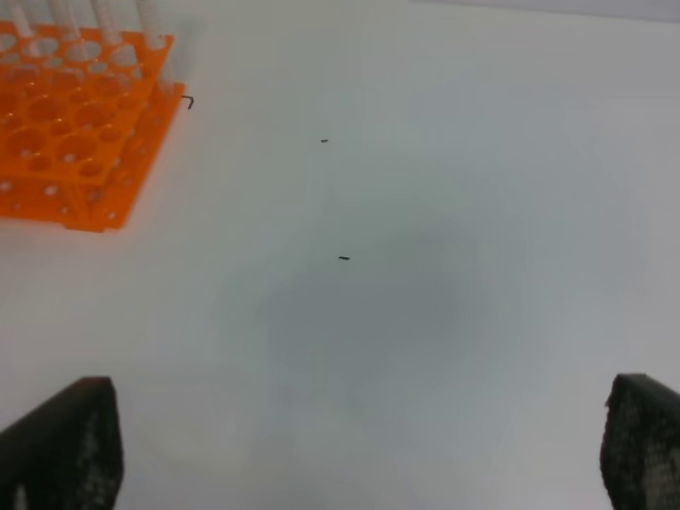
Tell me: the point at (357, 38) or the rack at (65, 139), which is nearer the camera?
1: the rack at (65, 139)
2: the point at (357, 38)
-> 1
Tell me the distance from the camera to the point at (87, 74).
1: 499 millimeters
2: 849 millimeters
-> 1
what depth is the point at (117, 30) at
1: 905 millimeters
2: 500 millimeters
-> 2
